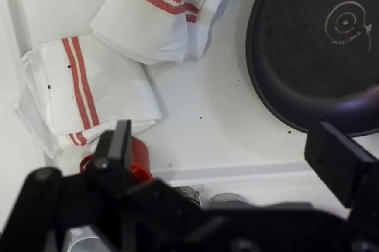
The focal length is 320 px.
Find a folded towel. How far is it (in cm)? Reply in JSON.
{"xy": [116, 83], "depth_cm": 48.6}
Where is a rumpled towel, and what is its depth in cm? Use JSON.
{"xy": [148, 22], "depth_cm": 40.7}
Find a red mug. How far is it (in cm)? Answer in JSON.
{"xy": [140, 152], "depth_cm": 50.0}
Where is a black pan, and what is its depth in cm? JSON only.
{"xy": [341, 35], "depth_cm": 46.5}
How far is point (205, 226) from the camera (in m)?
0.08
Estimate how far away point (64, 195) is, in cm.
10.8
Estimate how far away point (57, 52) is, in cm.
47.1
